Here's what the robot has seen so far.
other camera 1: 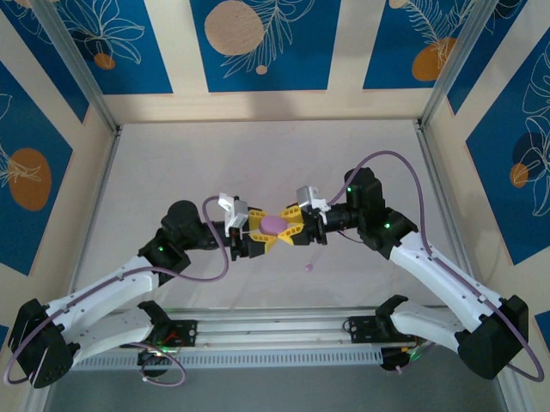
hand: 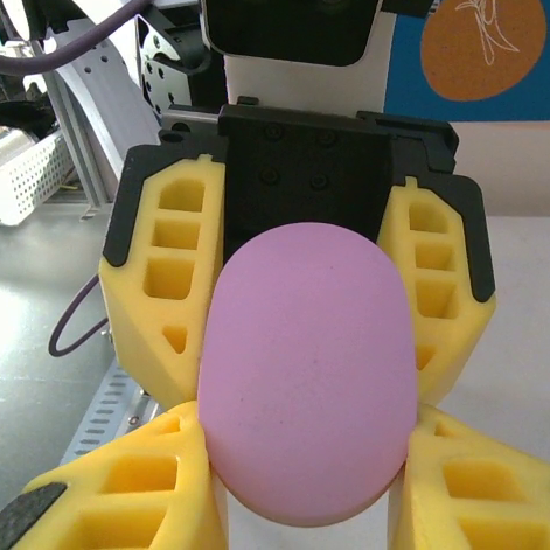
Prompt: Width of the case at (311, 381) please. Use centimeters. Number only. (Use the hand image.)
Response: 4.0

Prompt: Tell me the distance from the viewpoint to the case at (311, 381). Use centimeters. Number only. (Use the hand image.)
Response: 8.2

